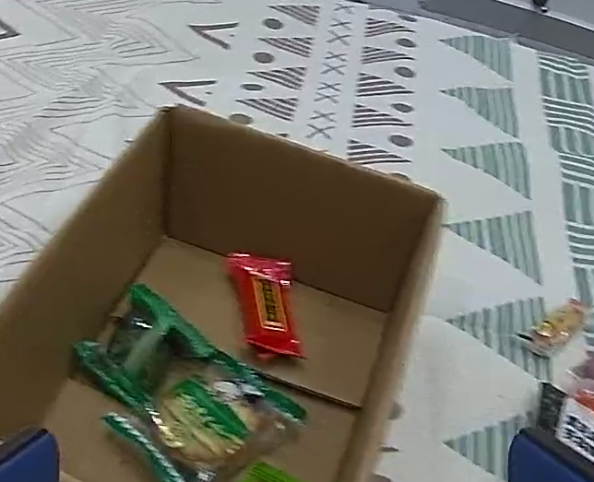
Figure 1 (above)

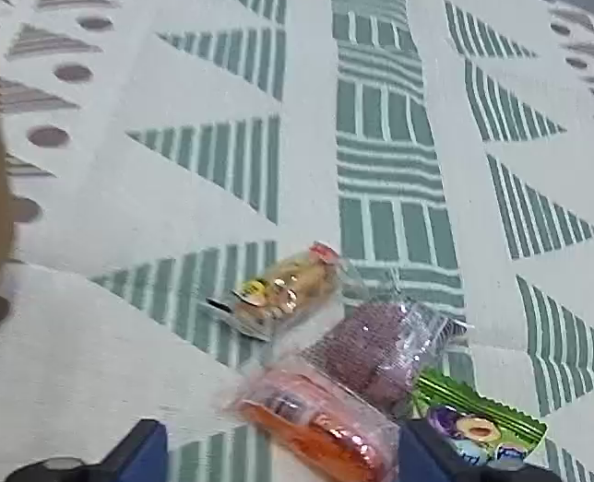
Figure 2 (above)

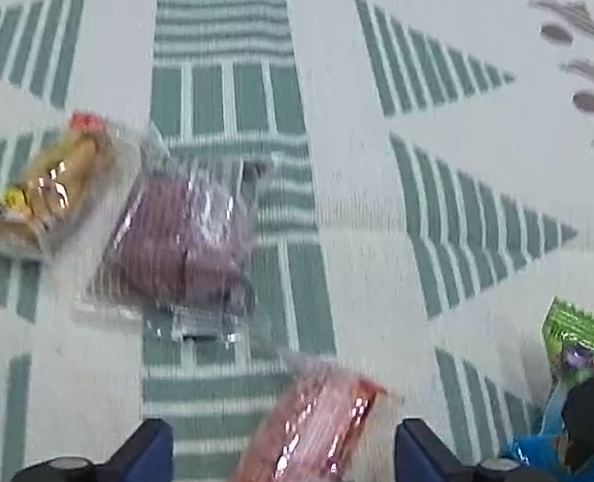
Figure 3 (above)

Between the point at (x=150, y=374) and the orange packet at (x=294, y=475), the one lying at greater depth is the point at (x=150, y=374).
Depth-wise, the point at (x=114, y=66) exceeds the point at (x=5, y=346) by 7 centimeters.
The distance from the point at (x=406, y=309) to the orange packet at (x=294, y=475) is 7 centimeters.
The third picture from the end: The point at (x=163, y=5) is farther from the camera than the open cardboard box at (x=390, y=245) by 24 centimeters.
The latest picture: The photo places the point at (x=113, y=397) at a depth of 17 centimeters.
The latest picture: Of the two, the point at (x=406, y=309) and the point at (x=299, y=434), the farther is the point at (x=406, y=309).
